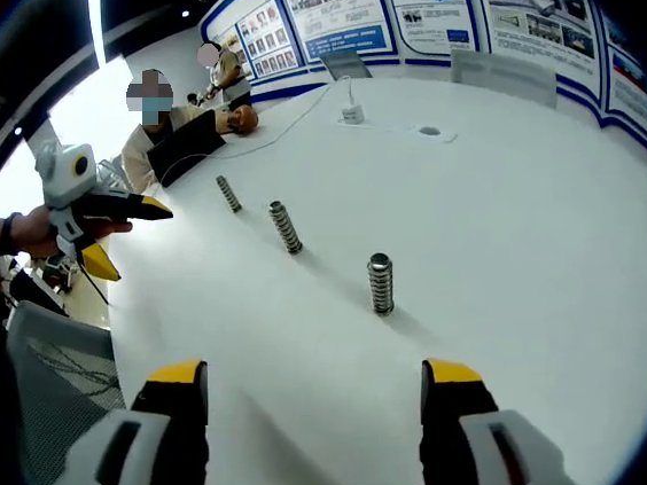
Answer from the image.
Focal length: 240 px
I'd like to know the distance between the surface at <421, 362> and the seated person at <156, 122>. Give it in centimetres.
102.8 centimetres
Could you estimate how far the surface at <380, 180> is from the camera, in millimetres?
295 millimetres
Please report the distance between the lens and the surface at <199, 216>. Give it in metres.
0.358 metres
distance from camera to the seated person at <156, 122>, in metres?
0.668 metres
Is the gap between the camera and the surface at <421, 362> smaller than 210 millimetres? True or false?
true
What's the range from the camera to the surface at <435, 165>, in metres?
0.294 metres
